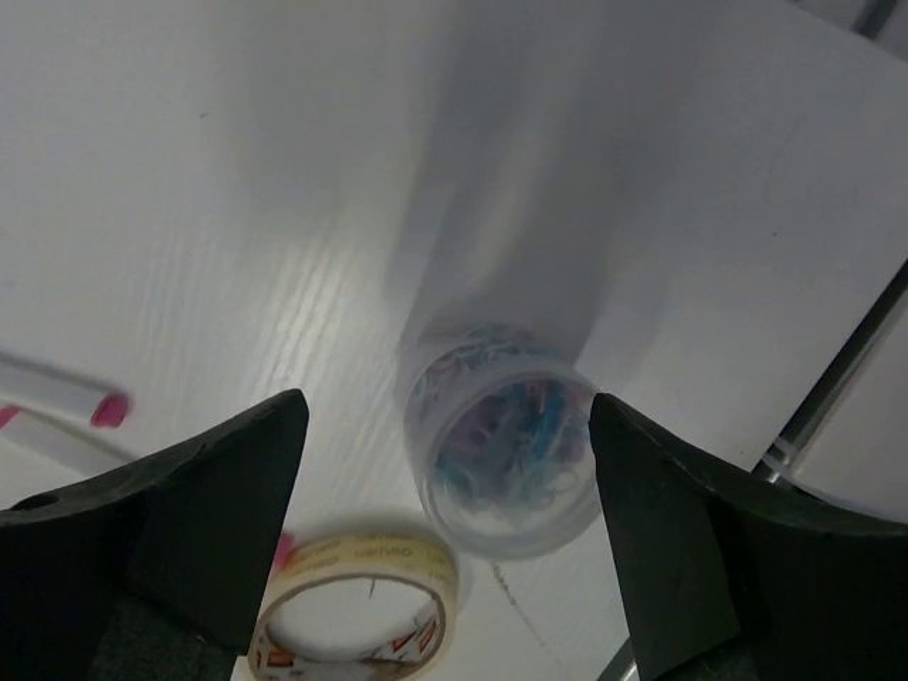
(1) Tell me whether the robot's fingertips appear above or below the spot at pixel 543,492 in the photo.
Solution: Above.
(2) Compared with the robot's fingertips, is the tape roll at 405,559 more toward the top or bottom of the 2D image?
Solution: Bottom.
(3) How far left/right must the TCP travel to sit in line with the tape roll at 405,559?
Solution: 1.9 cm to the left.
